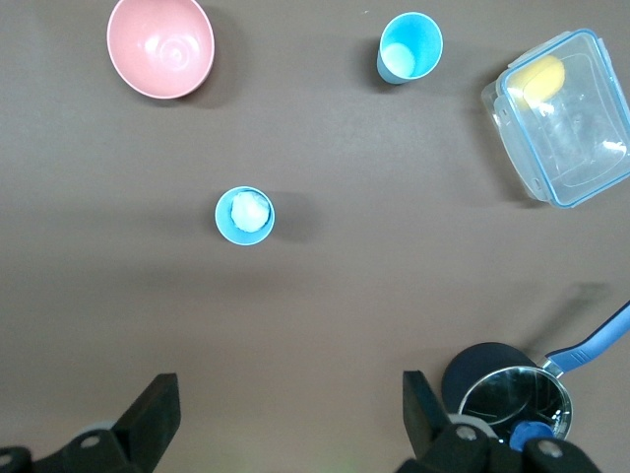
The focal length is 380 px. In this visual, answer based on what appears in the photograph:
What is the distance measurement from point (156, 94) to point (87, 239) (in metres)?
0.25

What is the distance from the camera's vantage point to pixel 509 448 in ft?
0.34

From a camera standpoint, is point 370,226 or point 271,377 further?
point 271,377

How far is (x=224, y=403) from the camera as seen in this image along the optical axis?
2.086 ft

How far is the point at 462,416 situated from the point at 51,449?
680 mm

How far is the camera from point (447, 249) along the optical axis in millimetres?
588

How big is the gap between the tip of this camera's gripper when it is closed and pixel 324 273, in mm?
430

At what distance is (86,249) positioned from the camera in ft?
1.91

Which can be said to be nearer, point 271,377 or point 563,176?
point 563,176

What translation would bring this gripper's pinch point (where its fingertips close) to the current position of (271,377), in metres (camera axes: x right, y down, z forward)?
(-0.066, 0.171, 0.463)

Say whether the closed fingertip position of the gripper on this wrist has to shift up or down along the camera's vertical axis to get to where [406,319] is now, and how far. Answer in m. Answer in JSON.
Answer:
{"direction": "down", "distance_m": 0.071}

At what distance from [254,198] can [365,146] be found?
0.18 m

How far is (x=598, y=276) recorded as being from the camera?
0.60 metres

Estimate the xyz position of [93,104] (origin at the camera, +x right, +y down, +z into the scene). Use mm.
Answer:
(-322, -191, 542)

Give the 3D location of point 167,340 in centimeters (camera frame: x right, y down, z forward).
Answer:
(-24.2, 16.5, 61.2)

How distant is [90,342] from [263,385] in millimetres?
289

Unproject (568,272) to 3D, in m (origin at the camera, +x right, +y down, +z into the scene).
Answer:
(0.397, 0.054, 0.597)

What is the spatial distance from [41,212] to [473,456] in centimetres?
66.5

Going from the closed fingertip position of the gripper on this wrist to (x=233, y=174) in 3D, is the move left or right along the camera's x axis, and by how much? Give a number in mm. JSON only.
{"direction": "left", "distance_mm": 113}

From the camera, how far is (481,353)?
591 mm

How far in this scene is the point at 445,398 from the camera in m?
0.61

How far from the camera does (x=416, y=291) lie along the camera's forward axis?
60.0cm

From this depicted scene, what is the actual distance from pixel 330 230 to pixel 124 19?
39.0cm

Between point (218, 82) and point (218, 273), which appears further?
point (218, 273)

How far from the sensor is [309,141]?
0.56 m
